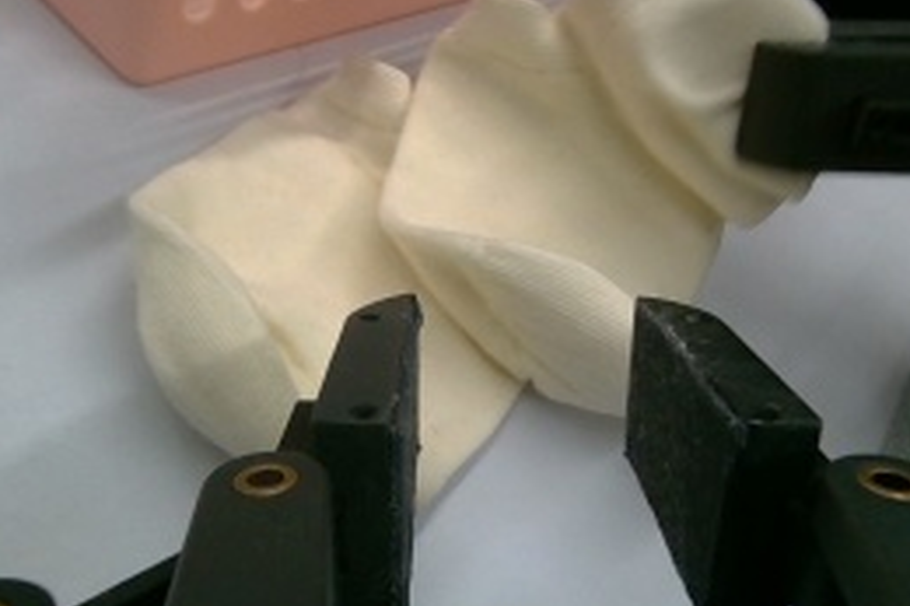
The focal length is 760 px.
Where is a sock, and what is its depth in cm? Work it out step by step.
Pixel: (568, 183)
Endpoints: (460, 19), (720, 233)
Span in the image = sqrt((720 - 460)^2 + (233 - 19)^2) = 337 px
Actual span ≈ 7.4 cm
Depth = focal length * actual span / span in the image = 760 * 7.4 / 337 = 16.7 cm
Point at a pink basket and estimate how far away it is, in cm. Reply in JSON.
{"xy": [180, 1], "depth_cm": 15.3}
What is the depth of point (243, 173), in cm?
15.2
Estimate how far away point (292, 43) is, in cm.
19.3
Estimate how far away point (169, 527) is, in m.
0.120
